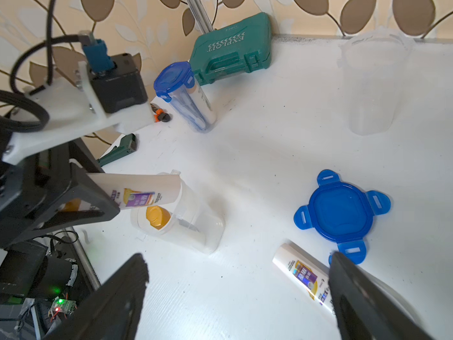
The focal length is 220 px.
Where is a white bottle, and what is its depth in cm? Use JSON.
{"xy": [309, 277], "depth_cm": 28.4}
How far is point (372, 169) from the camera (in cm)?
33.7
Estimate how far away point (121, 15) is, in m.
0.638
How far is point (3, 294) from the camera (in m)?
0.338
